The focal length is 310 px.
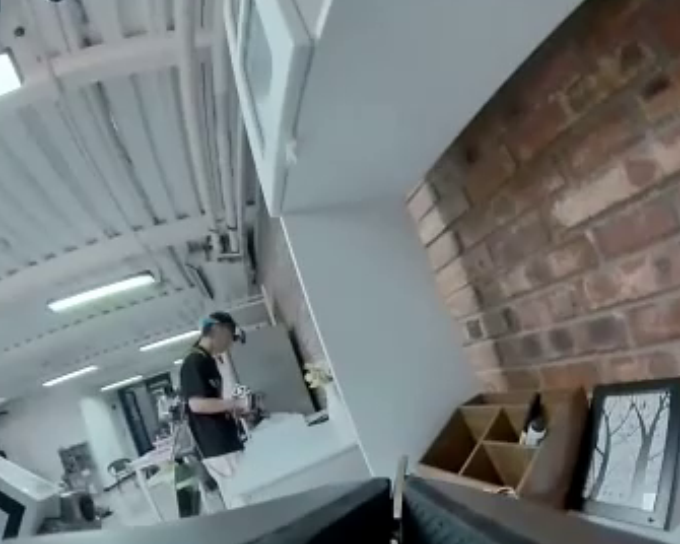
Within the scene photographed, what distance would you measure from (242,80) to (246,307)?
9.710ft

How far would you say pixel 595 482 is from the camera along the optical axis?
198 millimetres

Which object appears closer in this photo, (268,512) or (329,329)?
(268,512)

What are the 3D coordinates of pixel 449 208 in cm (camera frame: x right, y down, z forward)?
(21.0, -13.0, 57.7)

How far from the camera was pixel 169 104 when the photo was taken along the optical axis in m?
1.933

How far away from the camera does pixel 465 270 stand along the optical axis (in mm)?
566

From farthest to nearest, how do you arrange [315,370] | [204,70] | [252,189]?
1. [252,189]
2. [204,70]
3. [315,370]

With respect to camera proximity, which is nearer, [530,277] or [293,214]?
[530,277]

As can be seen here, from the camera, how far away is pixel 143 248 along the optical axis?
120.69 inches

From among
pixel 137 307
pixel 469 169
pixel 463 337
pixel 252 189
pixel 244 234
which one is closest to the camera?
pixel 469 169

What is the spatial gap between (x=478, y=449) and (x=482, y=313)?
0.298 meters

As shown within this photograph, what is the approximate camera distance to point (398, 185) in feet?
1.785

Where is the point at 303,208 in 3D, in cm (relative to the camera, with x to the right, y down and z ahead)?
(-6.1, -10.6, 51.8)

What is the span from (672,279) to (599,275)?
0.316ft

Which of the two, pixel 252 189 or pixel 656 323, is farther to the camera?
pixel 252 189

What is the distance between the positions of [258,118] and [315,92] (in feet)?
0.793

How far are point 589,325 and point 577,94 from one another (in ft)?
1.033

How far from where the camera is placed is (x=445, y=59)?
0.296 m

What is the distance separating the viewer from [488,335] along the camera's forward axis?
0.537 metres

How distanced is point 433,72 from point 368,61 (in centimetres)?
7.9

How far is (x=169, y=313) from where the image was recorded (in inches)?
175.90

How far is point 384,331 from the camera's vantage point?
482 millimetres

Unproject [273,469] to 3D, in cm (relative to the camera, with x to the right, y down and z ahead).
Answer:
(-25.6, 67.0, 93.3)
